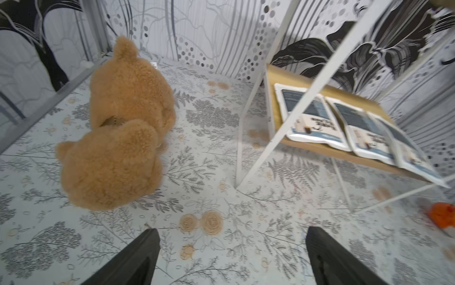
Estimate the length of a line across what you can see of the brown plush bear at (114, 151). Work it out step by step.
Actual span ≈ 22.5 cm
Opposite edges: (85, 207), (157, 70)
Span in the image = √((157 - 85)² + (207 - 70)²) = 155 px
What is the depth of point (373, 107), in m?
0.34
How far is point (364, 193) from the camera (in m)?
0.41
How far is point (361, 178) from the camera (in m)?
0.44
